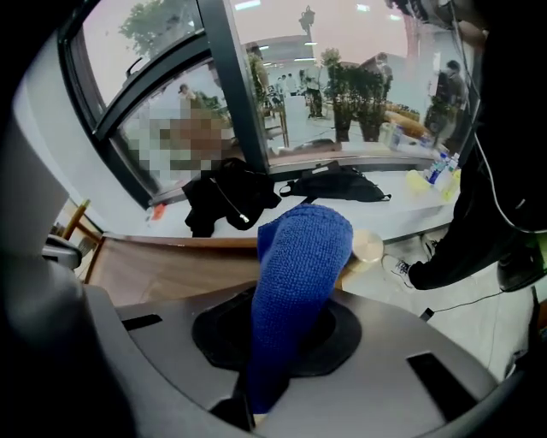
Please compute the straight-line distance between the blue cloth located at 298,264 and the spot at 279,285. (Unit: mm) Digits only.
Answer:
13
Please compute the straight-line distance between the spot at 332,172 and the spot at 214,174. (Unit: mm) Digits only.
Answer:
500
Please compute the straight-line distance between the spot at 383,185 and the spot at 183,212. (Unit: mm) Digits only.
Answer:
1054
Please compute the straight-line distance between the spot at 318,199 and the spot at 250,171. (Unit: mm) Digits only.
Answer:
311
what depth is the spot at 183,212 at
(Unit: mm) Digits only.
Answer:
632
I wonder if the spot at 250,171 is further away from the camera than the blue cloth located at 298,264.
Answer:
yes
